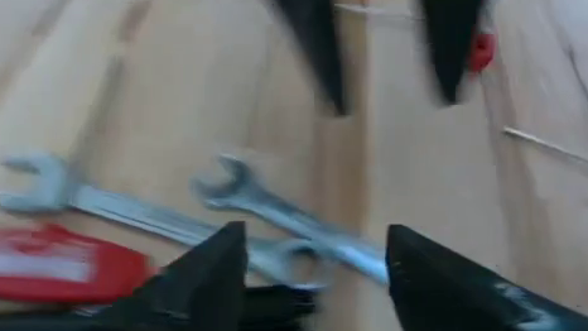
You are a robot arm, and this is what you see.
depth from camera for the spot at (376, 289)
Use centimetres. Looks like 16.3 cm.
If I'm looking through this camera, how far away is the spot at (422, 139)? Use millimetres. The depth is 213 mm.
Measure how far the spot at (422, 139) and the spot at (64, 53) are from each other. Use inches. Looks like 7.5 in.
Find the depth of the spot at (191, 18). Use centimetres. Looks like 23.8 cm.
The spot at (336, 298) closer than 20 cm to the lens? Yep.
